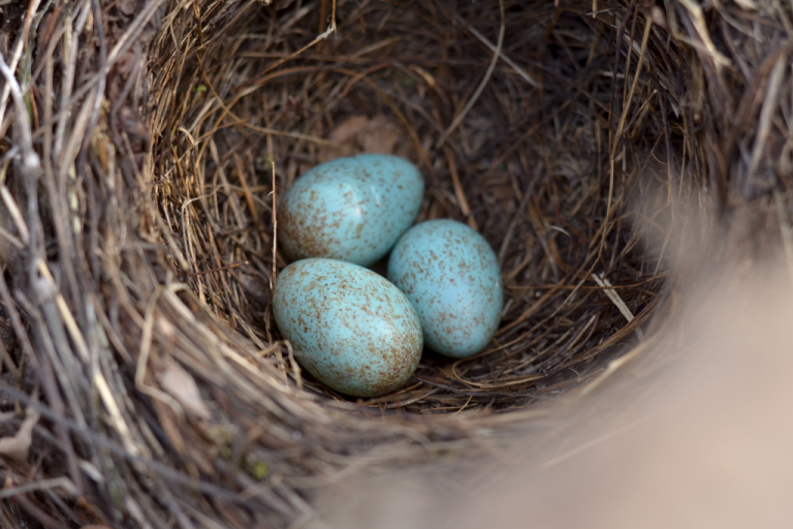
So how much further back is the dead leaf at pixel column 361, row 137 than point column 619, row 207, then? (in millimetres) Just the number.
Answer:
27
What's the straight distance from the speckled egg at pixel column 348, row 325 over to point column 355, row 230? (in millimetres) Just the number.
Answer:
25
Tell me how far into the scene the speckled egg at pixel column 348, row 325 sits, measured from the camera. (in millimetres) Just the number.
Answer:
129
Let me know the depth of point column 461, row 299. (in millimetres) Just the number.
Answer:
142
